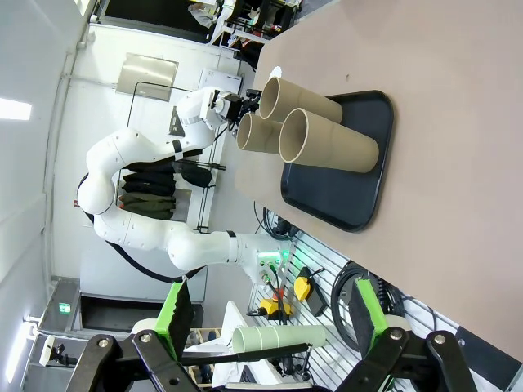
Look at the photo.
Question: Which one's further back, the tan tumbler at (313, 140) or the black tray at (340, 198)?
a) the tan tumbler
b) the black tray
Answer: b) the black tray

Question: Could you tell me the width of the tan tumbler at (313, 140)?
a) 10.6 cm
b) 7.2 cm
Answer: b) 7.2 cm

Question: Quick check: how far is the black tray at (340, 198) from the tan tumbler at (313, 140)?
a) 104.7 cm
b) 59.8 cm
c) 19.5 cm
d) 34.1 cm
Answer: c) 19.5 cm

